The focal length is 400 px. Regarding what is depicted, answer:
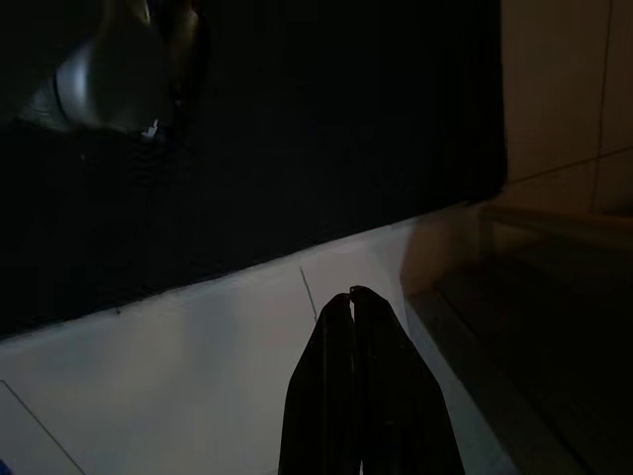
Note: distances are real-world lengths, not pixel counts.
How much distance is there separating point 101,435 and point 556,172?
109.9cm

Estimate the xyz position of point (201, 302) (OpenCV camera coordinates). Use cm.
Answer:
(-22.2, 13.4, 77.0)

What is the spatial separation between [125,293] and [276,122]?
42.2cm

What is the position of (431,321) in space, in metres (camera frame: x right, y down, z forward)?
(0.205, 0.157, 0.714)

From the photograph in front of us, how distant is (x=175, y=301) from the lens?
76.3 cm

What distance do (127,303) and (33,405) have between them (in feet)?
1.049

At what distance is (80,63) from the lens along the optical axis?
0.880ft

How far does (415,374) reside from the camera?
0.074 metres

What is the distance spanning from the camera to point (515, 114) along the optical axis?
0.737 metres

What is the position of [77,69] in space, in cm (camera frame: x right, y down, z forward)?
(-16.2, -11.0, 27.0)

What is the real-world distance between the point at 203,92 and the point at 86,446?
0.796 meters

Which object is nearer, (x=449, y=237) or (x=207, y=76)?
(x=207, y=76)

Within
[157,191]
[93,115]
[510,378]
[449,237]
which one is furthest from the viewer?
[449,237]

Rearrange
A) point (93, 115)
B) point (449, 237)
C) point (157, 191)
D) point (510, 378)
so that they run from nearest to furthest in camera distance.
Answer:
point (93, 115) < point (510, 378) < point (157, 191) < point (449, 237)

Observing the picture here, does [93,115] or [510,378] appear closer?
[93,115]

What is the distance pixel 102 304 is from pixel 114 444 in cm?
35.5

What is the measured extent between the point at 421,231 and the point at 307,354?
2.428 ft

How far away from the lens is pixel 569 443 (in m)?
0.432

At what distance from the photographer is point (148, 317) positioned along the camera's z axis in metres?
0.770

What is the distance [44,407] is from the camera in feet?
2.694

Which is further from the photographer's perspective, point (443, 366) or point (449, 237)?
point (449, 237)

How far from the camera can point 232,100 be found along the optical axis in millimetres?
616

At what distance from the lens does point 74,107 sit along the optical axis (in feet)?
0.932
